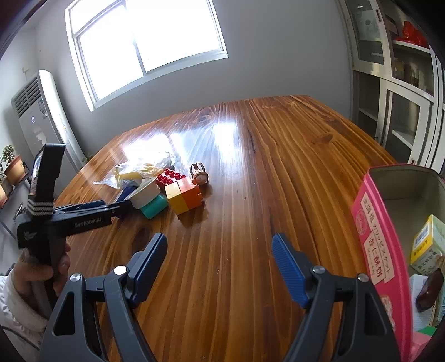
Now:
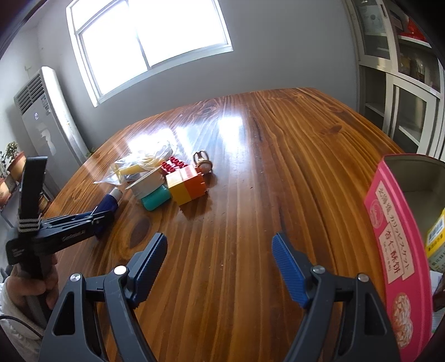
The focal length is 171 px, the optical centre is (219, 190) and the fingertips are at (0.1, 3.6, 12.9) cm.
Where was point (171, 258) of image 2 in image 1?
[171, 263]
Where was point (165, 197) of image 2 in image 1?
[163, 205]
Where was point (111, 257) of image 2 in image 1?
[113, 263]
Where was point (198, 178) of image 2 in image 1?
[195, 190]
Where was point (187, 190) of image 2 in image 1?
[184, 201]
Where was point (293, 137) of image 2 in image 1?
[285, 148]
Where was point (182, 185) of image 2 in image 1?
[180, 197]
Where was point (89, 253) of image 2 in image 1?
[91, 259]
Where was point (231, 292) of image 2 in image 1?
[227, 294]
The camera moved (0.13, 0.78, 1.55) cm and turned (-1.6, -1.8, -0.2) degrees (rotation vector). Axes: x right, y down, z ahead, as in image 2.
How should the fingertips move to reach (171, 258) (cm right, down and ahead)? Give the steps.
Match in image 1: (171, 263)
Lens distortion: small
Corrected for the turn = (171, 263) rotated by (1.6, 1.8, 0.2) degrees = (177, 257)
Disparity in x = 177 - 171 = 6 px, too small to triangulate
Depth ≈ 16.0 cm
Right of the camera ≈ -4.9 cm
Down from the camera ≈ 6.9 cm
From the fingertips = (right, down, depth) - fingertips = (-4.9, 6.9, 16.0) - (0.1, 3.6, 12.9) = (-5.0, 3.3, 3.1) cm
Between the fingers? no
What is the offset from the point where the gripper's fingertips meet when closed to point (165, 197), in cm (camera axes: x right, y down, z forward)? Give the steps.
Match in image 1: (163, 205)
Lens distortion: small
Corrected for the turn = (163, 205) rotated by (1.6, 1.8, 0.2) degrees = (169, 200)
Disparity in x = 169 - 165 = 4 px, too small to triangulate
Depth ≈ 22.3 cm
Right of the camera ≈ -7.2 cm
Down from the camera ≈ 0.9 cm
From the fingertips = (right, down, depth) - fingertips = (-7.2, 0.9, 22.3) - (0.1, 3.6, 12.9) = (-7.3, -2.7, 9.4) cm
Between the fingers? no
